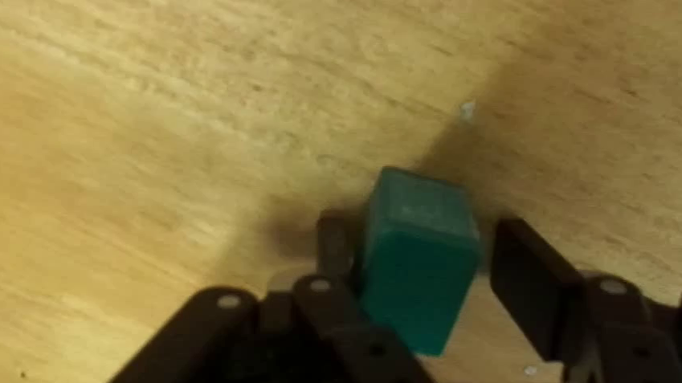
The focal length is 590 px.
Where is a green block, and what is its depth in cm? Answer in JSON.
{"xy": [423, 249], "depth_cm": 14.2}
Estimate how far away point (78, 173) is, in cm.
17.9
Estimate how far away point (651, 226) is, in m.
0.166
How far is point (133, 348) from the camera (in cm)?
20.9
